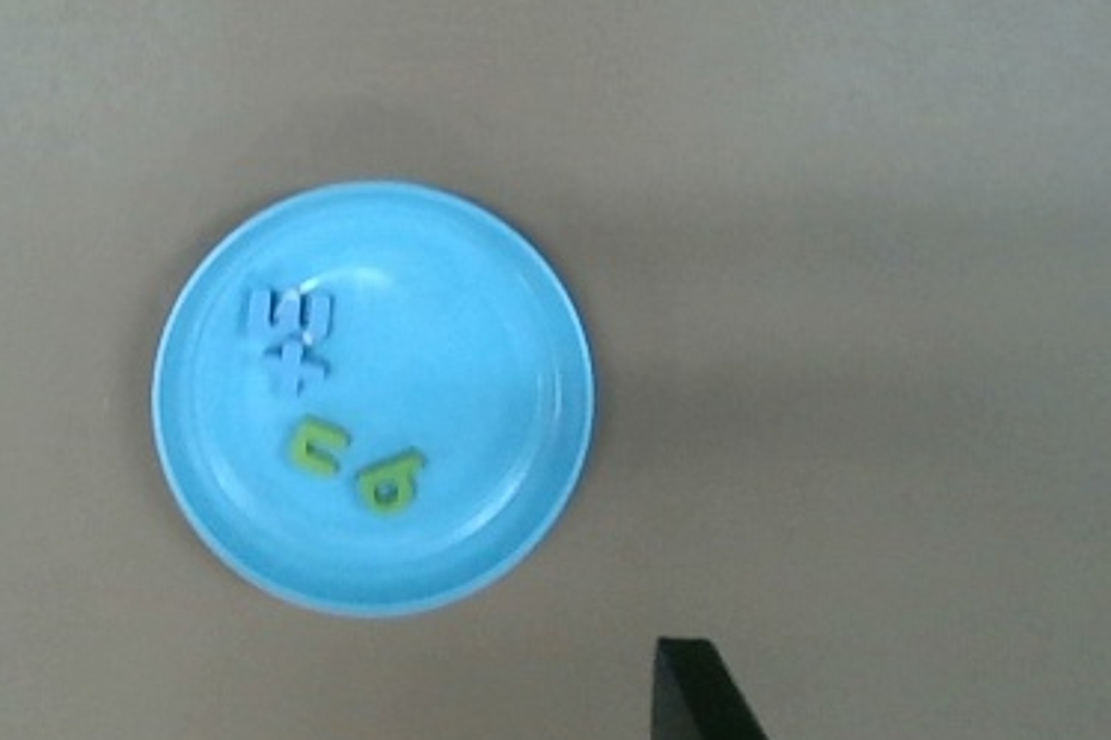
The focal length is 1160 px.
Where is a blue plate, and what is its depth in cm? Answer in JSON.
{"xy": [372, 381], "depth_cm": 54.3}
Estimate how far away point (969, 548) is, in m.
0.576
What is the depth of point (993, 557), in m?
0.577
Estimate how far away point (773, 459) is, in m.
0.564
